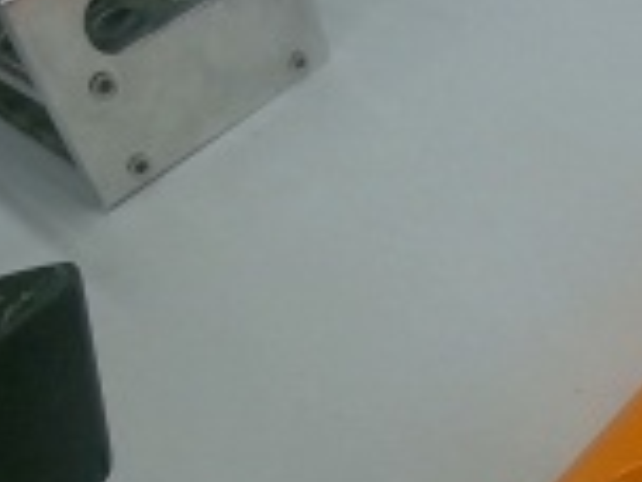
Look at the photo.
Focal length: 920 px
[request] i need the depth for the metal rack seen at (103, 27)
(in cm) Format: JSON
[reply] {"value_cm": 29.6}
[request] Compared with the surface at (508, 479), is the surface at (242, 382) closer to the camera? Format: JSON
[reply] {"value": false}
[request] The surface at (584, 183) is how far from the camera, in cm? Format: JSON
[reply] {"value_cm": 26.9}
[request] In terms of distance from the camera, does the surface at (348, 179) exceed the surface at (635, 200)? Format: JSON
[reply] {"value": true}
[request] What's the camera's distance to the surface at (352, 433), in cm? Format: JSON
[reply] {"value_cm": 22.5}
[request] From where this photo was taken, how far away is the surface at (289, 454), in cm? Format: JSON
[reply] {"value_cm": 22.5}
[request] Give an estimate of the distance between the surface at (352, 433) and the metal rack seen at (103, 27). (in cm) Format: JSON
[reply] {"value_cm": 15.0}
